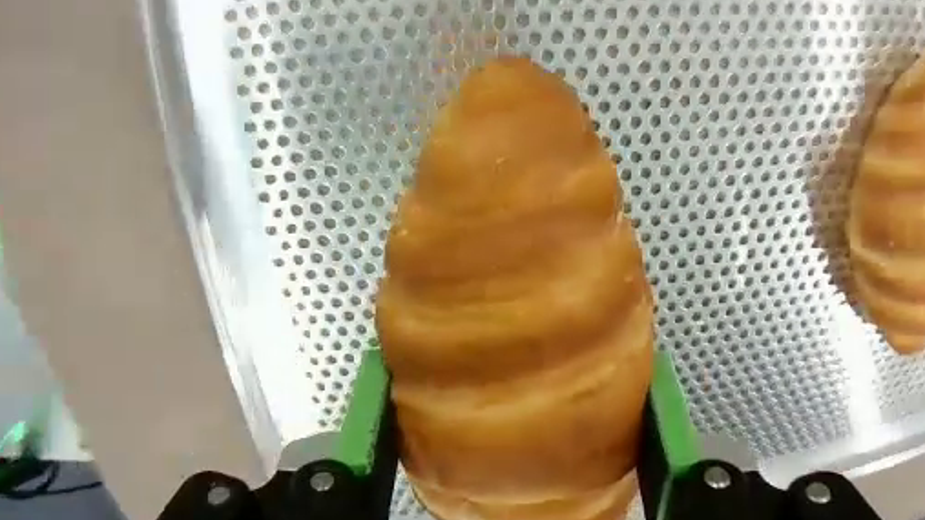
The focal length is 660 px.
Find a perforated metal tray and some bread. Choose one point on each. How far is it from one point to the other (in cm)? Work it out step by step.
Perforated metal tray: pixel (730, 17), depth ≈ 23.7 cm
Bread: pixel (511, 300), depth ≈ 11.2 cm
Gap across the image ≈ 12.0 cm
Depth gap = 23.7 - 11.2 = 12.5 cm
Total distance = √(gap across the image² + depth gap²) = √(12.0² + 12.5²) = 17.3 cm
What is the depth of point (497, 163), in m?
0.112
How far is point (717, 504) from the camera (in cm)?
9.0
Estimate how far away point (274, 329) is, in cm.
26.7
